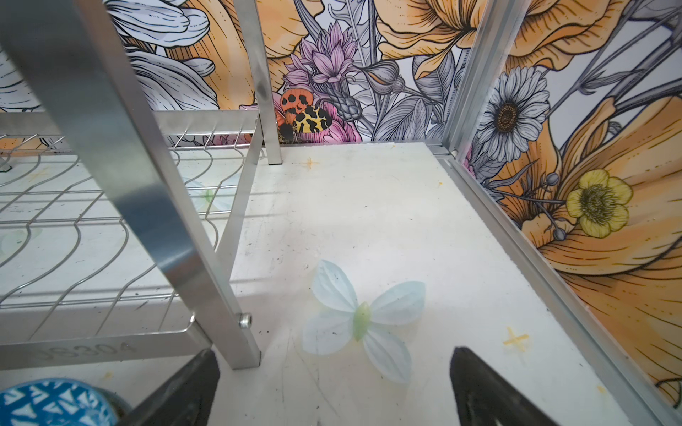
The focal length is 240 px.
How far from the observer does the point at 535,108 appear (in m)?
0.31

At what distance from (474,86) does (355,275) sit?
36.9 centimetres

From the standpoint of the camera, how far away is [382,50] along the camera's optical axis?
0.36 metres

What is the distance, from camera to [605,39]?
0.24 meters

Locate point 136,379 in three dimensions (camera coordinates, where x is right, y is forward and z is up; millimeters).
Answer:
(-139, 167, -101)

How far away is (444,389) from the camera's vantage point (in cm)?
16.7

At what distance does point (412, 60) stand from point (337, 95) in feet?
0.41

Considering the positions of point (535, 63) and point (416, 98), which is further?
point (416, 98)

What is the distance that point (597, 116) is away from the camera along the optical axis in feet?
0.81

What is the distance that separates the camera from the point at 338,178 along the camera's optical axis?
339 millimetres

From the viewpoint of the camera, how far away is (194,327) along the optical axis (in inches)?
4.95

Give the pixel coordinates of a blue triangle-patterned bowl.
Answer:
(52,404)

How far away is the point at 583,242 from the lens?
26.4cm

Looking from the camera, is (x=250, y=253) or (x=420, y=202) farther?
(x=420, y=202)

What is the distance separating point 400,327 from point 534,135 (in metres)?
0.31

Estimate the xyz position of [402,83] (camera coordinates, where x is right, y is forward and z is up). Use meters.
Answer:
(0.114, 0.396, 0.221)

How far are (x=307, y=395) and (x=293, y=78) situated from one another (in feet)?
1.27

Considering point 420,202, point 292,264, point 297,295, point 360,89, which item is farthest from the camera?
point 360,89
